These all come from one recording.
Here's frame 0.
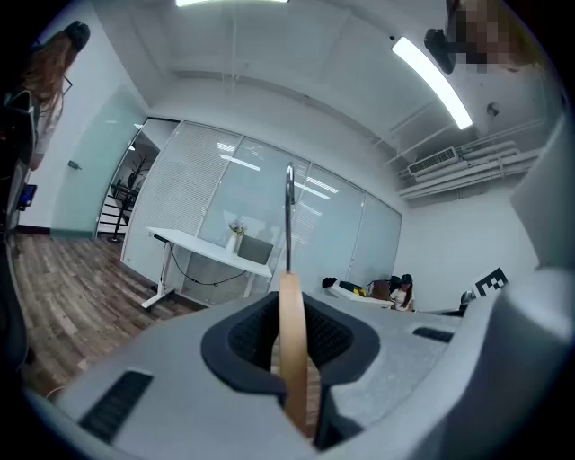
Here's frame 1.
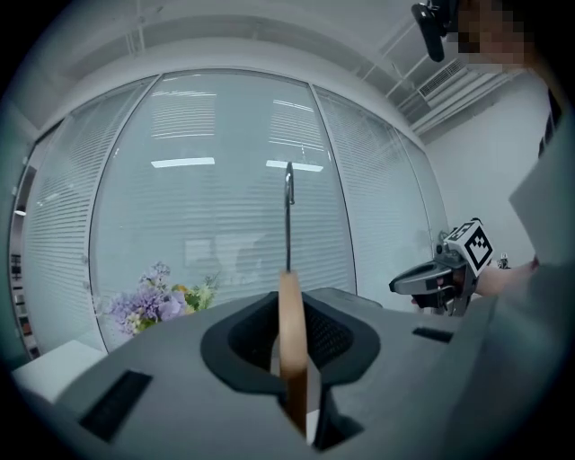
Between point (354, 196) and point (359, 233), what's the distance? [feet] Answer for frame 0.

Going straight from point (354, 196) to point (359, 233) covers 2.1 feet.

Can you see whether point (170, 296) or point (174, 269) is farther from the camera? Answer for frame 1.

When point (170, 296) and point (174, 269) are compared by camera distance, the farther is point (174, 269).

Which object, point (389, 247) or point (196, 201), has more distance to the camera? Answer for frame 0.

For point (389, 247) versus point (196, 201), the deeper object is point (389, 247).

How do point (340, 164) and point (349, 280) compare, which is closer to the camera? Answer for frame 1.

Of point (340, 164) and point (349, 280), the camera is closer to point (349, 280).

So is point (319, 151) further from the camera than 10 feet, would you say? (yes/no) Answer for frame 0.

No

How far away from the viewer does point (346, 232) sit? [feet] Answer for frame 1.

Point (346, 232) lies at roughly 1.9 feet from the camera.

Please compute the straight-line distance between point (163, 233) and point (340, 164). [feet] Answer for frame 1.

The actual distance between point (163, 233) and point (340, 164) is close to 2.7 feet.

